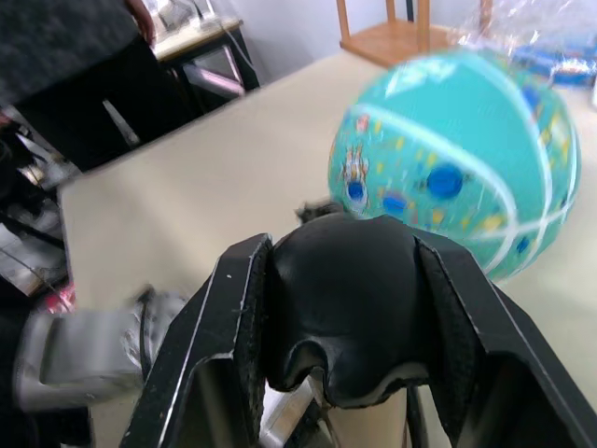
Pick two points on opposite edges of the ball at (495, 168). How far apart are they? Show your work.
Real size: about 15.1 cm
Edge pixels: (356, 102), (572, 204)
Size in the image = sqrt((572 - 356)^2 + (204 - 102)^2) = 239 px
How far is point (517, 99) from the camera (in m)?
0.202
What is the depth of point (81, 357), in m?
0.233
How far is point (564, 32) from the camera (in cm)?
45.5
